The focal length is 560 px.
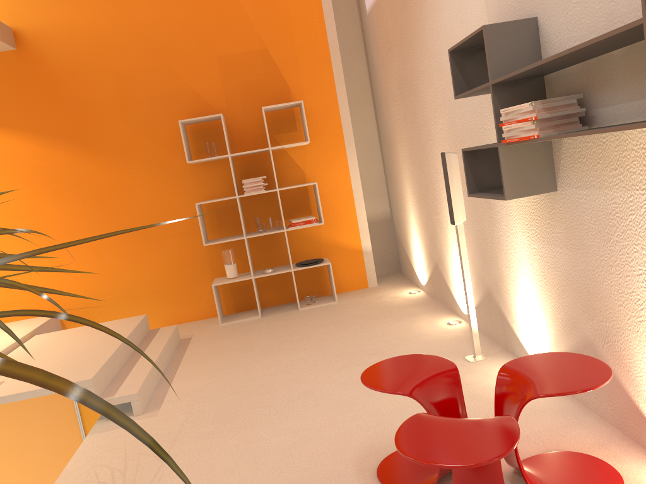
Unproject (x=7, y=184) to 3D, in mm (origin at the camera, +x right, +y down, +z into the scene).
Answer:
(-3095, -567, 5495)

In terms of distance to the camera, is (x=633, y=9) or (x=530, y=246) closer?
(x=633, y=9)

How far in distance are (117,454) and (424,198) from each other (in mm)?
3083

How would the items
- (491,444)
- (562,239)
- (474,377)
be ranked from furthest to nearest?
(474,377)
(562,239)
(491,444)

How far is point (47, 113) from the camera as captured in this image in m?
5.46

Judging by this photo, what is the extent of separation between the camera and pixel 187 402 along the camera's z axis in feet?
12.0

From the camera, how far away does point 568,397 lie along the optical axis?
9.29 ft

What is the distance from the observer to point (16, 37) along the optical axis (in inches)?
211

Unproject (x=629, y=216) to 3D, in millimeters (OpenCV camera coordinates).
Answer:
(1157, -96, 2109)

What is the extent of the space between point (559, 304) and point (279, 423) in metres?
1.62

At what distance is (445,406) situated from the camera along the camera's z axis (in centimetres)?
222

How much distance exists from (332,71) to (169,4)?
1718mm

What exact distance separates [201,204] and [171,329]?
1.37m

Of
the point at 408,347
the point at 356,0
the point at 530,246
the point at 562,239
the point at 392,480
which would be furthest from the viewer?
the point at 356,0

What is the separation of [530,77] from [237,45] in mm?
3771

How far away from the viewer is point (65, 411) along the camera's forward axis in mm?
5528

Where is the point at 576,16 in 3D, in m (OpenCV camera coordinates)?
(1.00, -0.89, 2.21)

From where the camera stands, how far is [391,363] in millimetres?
2471

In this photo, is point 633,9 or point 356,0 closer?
point 633,9

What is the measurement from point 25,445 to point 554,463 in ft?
13.9

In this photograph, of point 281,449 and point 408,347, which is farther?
point 408,347

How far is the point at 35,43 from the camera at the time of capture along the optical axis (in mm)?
5375

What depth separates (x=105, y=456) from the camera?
3.07 metres
